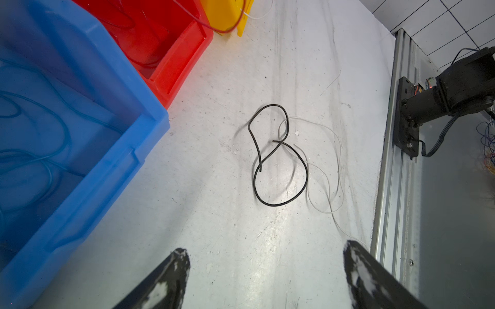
lateral correction for the blue bin located at <85, 118>	Left
EE-frame vertical error the blue bin located at <85, 118>	Up by 43 mm
the blue bin located at <85, 118> along-axis offset from the gripper tips	100 mm
